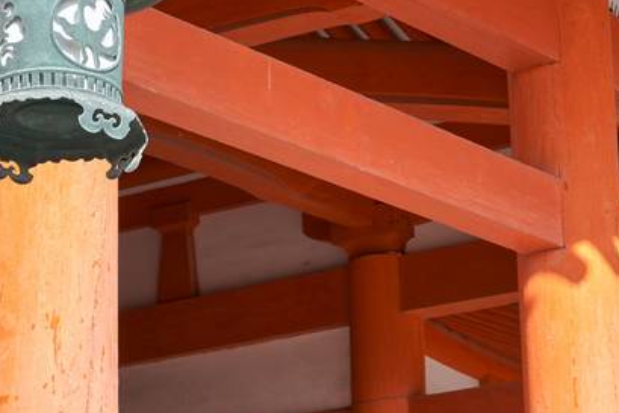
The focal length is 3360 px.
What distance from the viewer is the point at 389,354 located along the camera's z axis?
13033 millimetres

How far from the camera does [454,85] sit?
11958 mm

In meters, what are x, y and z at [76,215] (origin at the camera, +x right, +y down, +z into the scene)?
(-0.47, 0.02, 6.82)

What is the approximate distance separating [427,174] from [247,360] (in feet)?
16.4

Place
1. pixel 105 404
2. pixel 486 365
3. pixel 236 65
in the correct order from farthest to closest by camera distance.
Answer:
pixel 486 365 > pixel 236 65 > pixel 105 404

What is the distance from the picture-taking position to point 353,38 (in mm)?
12706

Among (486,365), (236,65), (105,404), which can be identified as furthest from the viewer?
(486,365)

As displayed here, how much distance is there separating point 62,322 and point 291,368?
6.97 m

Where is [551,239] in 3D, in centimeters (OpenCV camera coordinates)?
(68, 9, 946)

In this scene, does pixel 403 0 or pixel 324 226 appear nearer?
pixel 403 0

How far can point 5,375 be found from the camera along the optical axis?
663 centimetres

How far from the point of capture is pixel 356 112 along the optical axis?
8547 mm

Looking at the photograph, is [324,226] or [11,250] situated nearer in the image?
[11,250]

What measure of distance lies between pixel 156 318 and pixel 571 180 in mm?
4635

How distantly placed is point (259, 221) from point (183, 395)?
2.62 ft

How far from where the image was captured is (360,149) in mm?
8547

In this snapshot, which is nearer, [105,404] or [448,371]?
[105,404]

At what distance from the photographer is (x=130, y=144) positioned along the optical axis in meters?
5.36

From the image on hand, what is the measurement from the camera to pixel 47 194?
6813 mm

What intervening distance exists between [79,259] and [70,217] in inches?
3.6

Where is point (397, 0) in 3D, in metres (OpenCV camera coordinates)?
(0.24, -0.56, 9.21)

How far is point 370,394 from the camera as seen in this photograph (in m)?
13.0

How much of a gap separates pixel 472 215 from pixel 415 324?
4.13 metres
